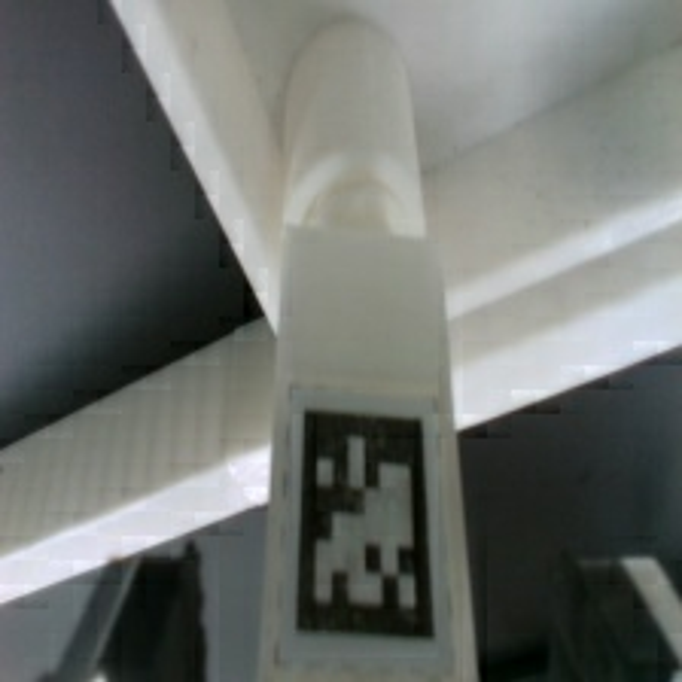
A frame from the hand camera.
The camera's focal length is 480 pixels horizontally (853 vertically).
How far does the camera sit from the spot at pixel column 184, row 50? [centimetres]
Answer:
8.7 centimetres
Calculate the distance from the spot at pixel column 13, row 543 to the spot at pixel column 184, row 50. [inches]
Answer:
6.2 inches
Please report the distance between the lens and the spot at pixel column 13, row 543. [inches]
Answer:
7.3 inches
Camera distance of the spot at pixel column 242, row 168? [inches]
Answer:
4.0 inches
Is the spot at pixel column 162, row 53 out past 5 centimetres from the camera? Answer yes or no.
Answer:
Yes
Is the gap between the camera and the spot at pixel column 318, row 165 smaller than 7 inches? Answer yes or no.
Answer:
Yes
